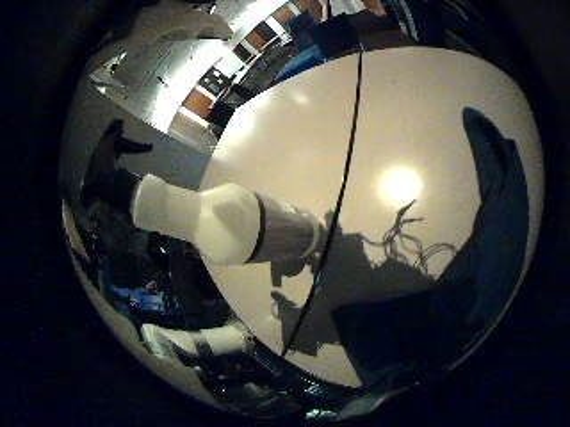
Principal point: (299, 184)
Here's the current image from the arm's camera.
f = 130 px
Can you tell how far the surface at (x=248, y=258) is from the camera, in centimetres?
10.0 cm
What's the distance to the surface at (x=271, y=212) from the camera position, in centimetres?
12.3 cm
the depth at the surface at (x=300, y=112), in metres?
0.358 m
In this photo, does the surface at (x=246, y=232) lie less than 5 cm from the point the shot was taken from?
No
